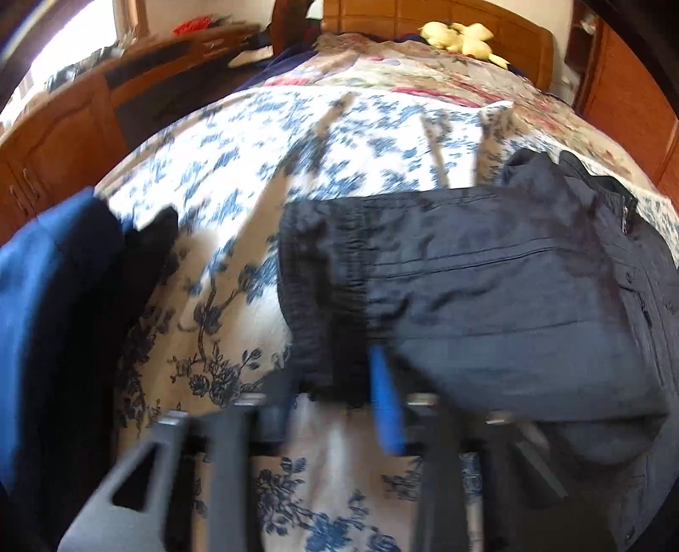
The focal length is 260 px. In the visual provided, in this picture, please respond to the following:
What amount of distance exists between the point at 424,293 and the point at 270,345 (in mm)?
78

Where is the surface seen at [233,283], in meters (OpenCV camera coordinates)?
(-0.060, 0.001, 0.142)

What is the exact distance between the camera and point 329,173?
0.661 ft

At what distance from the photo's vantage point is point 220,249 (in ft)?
0.492

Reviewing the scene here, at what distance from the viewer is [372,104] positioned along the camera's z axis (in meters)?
0.323

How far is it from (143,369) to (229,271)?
0.077 meters

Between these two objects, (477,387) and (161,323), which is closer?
(477,387)

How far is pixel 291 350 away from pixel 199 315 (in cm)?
5.6

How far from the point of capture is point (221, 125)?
29.0cm

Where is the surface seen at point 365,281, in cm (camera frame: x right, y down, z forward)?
(1.3, -0.1, 12.5)

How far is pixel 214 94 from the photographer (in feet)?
2.248

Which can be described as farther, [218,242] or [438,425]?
[218,242]

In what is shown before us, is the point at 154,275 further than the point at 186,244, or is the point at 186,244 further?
the point at 186,244

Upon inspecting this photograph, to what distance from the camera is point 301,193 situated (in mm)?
187

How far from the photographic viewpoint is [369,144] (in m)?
0.234

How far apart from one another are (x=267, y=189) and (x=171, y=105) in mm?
1034

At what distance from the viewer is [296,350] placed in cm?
11.5

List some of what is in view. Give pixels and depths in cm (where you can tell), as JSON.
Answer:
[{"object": "blue garment", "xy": [46, 297]}, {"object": "blue-and-white floral bedspread", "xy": [237, 140], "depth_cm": 25.1}]
